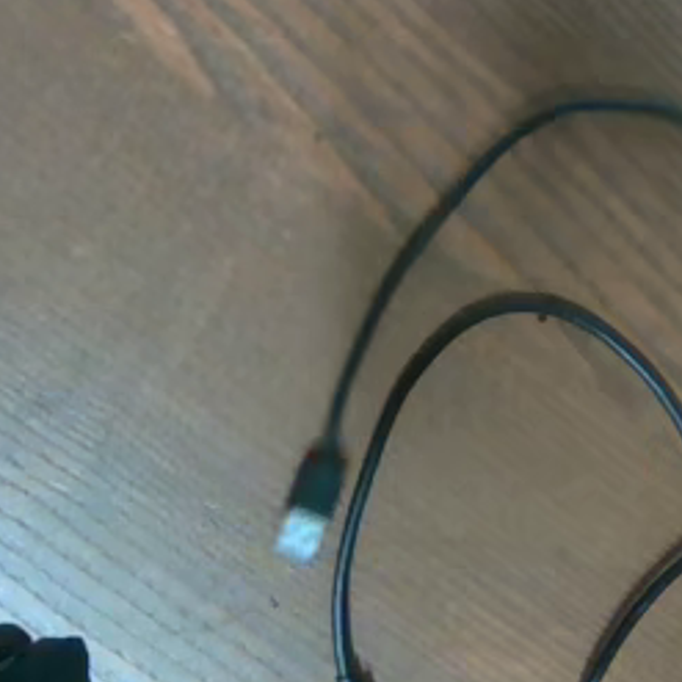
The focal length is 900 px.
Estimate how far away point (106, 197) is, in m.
0.277
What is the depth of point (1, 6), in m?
0.271
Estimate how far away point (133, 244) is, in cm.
27.9
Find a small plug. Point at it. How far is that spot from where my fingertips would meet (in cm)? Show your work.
Where the fingertips would meet: pixel (464, 677), depth ~ 9.5 cm
Small plug: pixel (316, 487), depth ~ 29.2 cm
Ahead = object depth - fingertip depth = 29.2 - 9.5 = 19.7 cm
Right of the fingertips ~ -5.0 cm
Down from the fingertips ~ 0.8 cm
Straight-line distance = sqrt(ahead**2 + right**2 + down**2) = sqrt(19.7**2 + (-5.0)**2 + 0.8**2) = 20.3 cm
